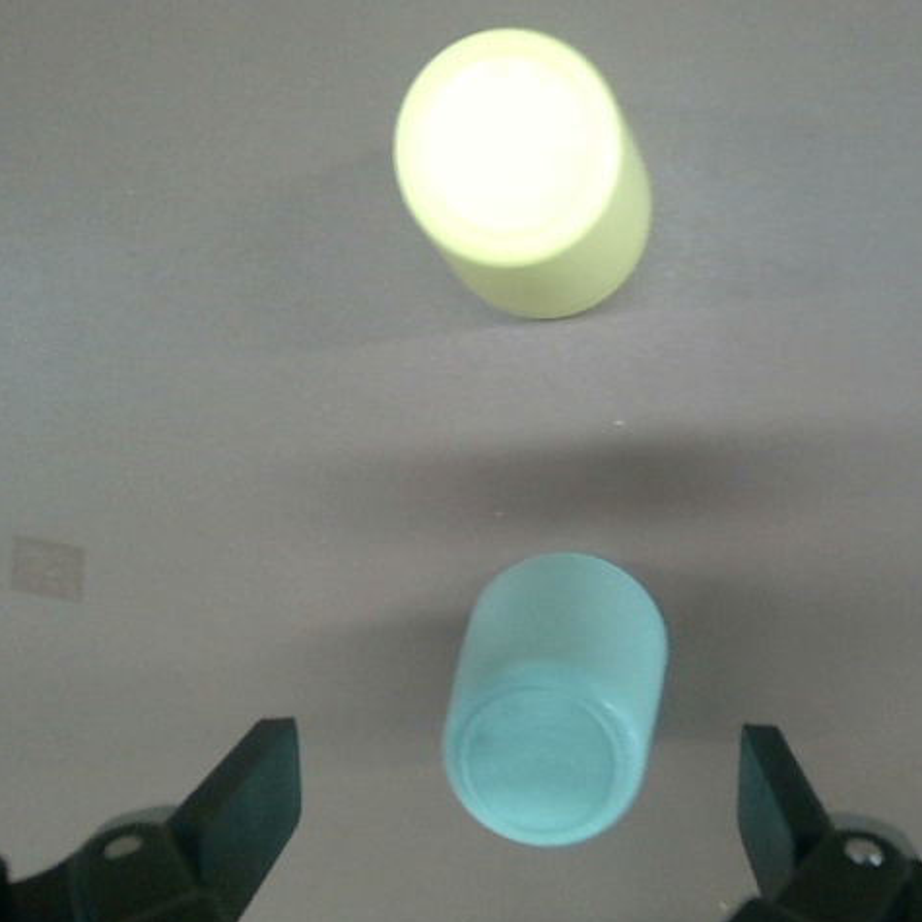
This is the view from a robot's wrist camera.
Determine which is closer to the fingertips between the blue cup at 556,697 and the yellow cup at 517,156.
blue cup
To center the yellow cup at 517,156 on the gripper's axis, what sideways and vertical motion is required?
0.3 cm left, 13.2 cm up
